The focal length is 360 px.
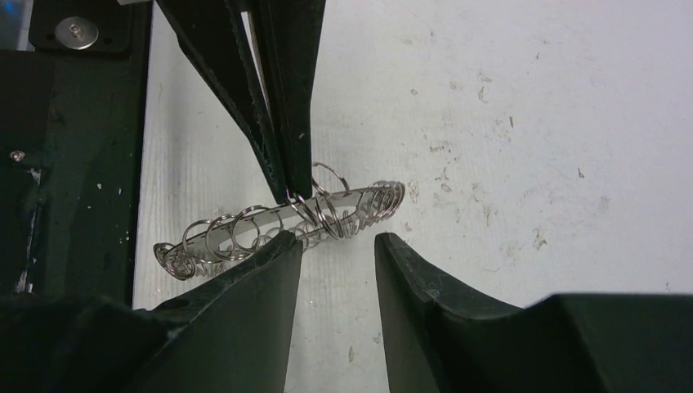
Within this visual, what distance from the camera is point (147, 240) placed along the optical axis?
263 mm

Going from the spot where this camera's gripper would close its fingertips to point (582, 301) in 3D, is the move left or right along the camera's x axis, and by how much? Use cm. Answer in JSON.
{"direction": "right", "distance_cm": 2.6}

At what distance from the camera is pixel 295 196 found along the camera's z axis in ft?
0.432

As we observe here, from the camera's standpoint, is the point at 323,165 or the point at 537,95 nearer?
the point at 323,165

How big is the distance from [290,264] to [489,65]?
0.354 m

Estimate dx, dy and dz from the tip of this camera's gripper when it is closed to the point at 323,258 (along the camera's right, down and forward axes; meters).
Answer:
(-0.014, 0.032, 0.138)

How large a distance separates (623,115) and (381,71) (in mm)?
296

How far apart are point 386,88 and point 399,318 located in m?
0.288

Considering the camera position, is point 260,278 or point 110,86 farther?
point 110,86

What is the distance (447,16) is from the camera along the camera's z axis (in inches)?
15.16

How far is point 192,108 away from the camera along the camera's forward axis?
0.970 feet

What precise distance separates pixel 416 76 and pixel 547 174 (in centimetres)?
16.8

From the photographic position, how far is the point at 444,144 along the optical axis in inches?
13.46

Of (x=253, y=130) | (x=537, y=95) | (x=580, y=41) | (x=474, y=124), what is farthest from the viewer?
(x=580, y=41)

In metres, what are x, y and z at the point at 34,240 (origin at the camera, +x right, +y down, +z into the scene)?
(-0.216, 0.031, 0.245)

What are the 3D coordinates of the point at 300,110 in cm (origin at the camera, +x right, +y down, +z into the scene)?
(-1.4, -2.7, 11.2)

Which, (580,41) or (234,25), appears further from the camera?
(580,41)

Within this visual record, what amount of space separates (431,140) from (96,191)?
284mm

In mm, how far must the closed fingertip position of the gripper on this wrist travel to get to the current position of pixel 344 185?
160

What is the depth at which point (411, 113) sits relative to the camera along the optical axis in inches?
13.48

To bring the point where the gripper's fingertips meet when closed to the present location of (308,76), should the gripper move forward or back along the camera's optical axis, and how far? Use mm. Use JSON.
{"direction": "back", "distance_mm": 43}

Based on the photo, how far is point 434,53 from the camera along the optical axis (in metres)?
0.367

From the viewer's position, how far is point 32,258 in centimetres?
24.2

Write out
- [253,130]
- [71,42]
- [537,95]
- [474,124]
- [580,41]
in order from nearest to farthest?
[253,130] → [71,42] → [474,124] → [537,95] → [580,41]

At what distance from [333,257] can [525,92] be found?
10.88 inches

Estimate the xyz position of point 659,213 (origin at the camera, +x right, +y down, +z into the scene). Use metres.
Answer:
(0.344, 0.019, 0.382)

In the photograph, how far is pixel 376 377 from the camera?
273 mm
